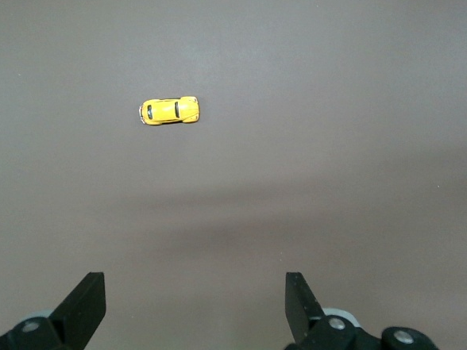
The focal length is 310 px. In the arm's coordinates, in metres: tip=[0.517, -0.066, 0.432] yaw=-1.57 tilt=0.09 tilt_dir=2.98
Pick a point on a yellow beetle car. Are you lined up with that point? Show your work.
Yellow beetle car: at (155, 112)
Spot straight below the gripper: (213, 155)
Gap right in the picture: about -0.101 m
Gap up in the picture: about 0.086 m
Picture right, in the arm's axes = (cos(yaw), sin(yaw)) = (cos(-1.57), sin(-1.57)) = (0.001, -1.000)
Picture up, in the arm's axes = (-sin(yaw), cos(yaw)) = (1.000, 0.001)
Move = gap right * picture right + gap up * picture up = -0.101 * (0.001, -1.000) + 0.086 * (1.000, 0.001) = (0.086, 0.101) m
Target = tip + move = (0.517, -0.066) + (0.086, 0.101) = (0.603, 0.035) m
Length of the move = sqrt(0.086^2 + 0.101^2) = 0.133 m
Lined up (within 0.02 m)? 0.133 >= 0.02, so no
